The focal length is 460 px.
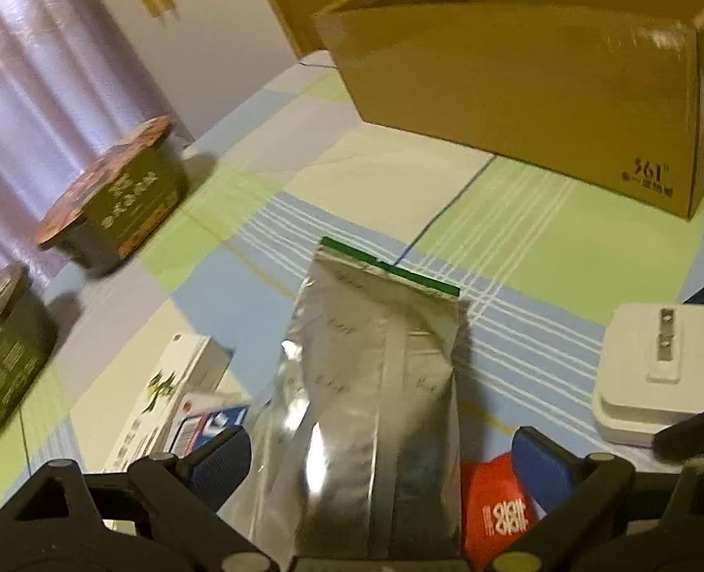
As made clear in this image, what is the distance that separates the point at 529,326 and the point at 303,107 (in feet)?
1.413

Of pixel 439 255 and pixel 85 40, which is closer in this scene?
pixel 439 255

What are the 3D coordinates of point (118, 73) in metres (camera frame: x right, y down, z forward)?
(-0.718, -0.656, 1.180)

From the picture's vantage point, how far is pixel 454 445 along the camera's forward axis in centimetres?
17.0

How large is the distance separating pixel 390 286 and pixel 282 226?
183 mm

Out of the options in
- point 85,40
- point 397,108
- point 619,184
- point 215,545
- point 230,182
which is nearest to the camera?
point 215,545

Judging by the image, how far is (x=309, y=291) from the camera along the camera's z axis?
0.227 metres

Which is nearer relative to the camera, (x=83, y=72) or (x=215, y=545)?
(x=215, y=545)

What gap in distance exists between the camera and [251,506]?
0.172m

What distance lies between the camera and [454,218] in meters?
0.316

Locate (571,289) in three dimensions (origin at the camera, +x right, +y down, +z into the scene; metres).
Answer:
(0.123, 0.000, 0.241)

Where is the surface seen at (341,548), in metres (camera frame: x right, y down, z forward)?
(-0.005, 0.092, 0.145)

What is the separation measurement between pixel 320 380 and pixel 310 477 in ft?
0.130

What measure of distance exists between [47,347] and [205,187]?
0.254 meters

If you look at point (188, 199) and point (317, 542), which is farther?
point (188, 199)

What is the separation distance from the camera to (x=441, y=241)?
30.7 centimetres

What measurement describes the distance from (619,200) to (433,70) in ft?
0.545

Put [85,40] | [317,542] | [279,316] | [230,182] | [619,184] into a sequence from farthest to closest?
[85,40] → [230,182] → [279,316] → [619,184] → [317,542]

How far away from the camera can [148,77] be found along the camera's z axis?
1241 mm

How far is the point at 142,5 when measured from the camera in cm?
90.0

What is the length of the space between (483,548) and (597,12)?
0.848 feet

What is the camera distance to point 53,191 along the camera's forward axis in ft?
3.922

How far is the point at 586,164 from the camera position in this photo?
0.275 meters
